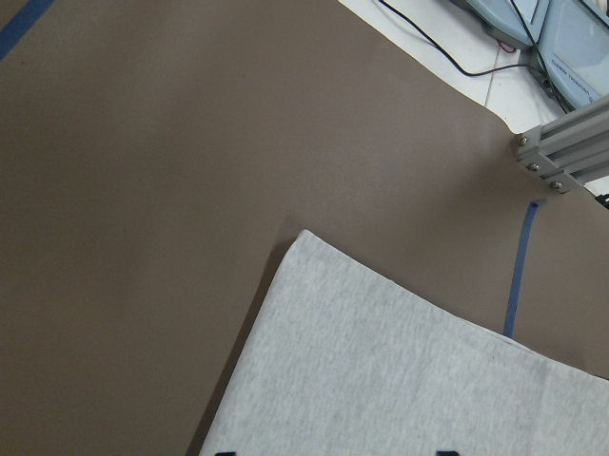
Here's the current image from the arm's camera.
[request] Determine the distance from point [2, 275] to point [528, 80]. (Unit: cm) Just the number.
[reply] 68
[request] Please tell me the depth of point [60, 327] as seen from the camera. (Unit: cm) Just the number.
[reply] 22
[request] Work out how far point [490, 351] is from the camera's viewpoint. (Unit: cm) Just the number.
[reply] 34
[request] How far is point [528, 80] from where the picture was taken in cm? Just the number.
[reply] 64
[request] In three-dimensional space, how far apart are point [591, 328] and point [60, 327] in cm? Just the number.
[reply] 43
